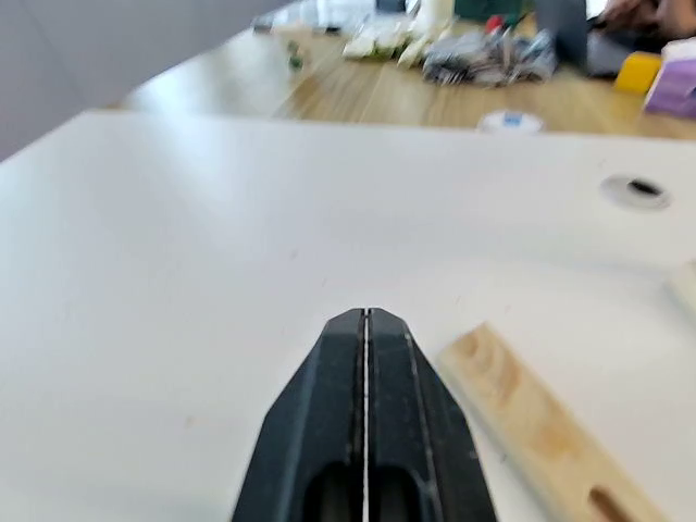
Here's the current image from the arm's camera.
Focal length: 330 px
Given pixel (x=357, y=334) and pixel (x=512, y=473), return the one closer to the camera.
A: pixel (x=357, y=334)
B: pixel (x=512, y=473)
A
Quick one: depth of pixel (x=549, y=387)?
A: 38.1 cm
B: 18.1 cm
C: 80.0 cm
B
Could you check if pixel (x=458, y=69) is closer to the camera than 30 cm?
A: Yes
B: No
B
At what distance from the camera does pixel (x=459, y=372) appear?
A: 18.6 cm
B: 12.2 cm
A
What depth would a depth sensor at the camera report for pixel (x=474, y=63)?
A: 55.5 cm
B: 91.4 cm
A
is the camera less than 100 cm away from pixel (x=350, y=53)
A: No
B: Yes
B
